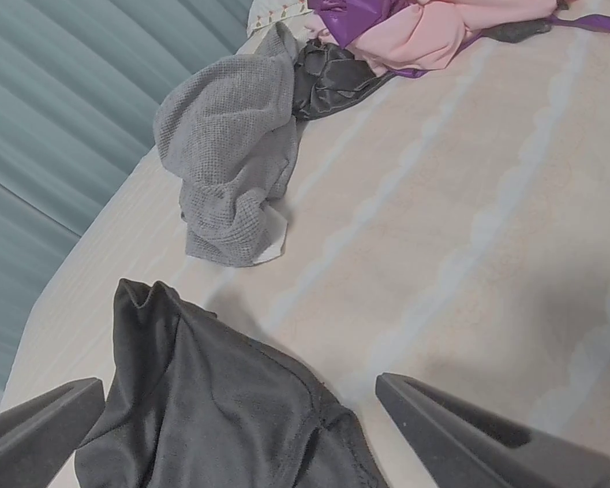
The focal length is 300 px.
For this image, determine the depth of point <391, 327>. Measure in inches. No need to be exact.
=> 6 inches.
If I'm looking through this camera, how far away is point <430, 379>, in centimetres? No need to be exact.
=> 13 centimetres.
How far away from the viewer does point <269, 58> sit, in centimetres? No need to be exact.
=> 29 centimetres.
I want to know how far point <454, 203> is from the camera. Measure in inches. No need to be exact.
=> 7 inches.
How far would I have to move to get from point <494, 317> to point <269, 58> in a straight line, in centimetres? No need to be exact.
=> 31 centimetres.
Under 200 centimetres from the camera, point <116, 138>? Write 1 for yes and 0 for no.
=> 1
